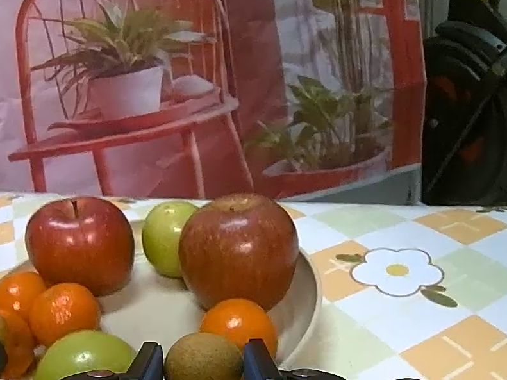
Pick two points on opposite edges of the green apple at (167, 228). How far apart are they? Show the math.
Actual span ≈ 4.4 cm
Opposite edges: (157, 272), (174, 200)
Apparent span = √((174 − 157)² + (272 − 200)²) = 74 px
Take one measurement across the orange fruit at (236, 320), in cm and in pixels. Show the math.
Actual span ≈ 3.2 cm
Opposite edges: (210, 308), (277, 340)
Apparent span = √((277 − 210)² + (340 − 308)²) = 74 px
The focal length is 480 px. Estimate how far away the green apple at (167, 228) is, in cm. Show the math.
Depth = focal length × actual span ÷ apparent span = 480 × 4.4 ÷ 74 = 28.5 cm
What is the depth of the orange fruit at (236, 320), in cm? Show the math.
Depth = focal length × actual span ÷ apparent span = 480 × 3.2 ÷ 74 = 20.8 cm
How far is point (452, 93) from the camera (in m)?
1.052
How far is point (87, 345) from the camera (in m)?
0.177
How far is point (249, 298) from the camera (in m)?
0.224
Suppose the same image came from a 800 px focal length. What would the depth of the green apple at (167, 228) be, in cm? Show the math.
Depth = focal length × actual span ÷ apparent span = 800 × 4.4 ÷ 74 = 47.6 cm
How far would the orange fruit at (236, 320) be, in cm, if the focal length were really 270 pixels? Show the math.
Depth = focal length × actual span ÷ apparent span = 270 × 3.2 ÷ 74 = 11.7 cm
